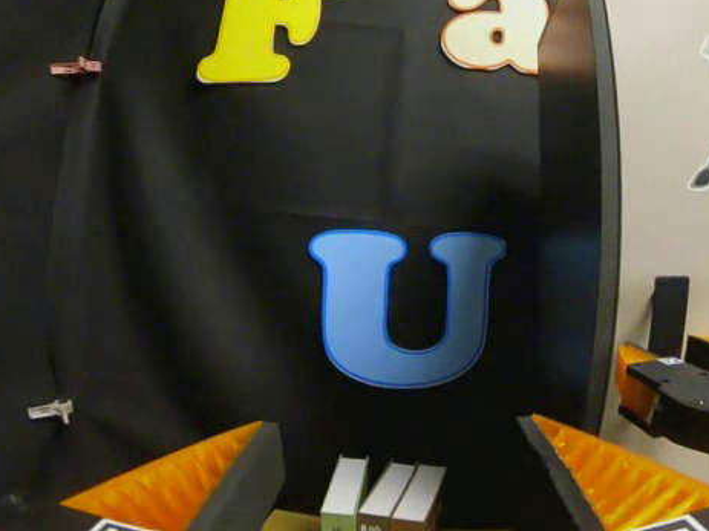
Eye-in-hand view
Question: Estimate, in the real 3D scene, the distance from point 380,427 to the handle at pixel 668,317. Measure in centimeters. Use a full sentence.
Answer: The Euclidean distance from point 380,427 to the handle at pixel 668,317 measures 62 centimeters.

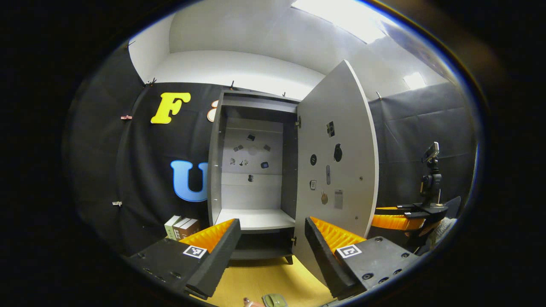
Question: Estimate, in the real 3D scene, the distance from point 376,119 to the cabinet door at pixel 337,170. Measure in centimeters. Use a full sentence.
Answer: The Euclidean distance from point 376,119 to the cabinet door at pixel 337,170 measures 92 centimeters.

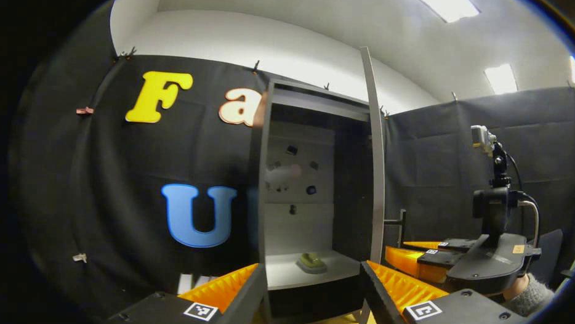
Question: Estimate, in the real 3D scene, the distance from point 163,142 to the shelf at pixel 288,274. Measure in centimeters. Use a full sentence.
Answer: The Euclidean distance from point 163,142 to the shelf at pixel 288,274 measures 78 centimeters.

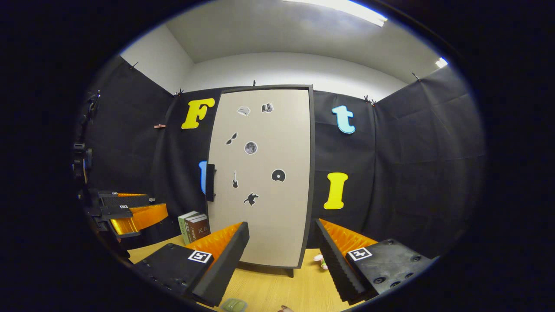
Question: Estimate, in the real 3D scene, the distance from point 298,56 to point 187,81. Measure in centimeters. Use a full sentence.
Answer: The Euclidean distance from point 298,56 to point 187,81 measures 121 centimeters.

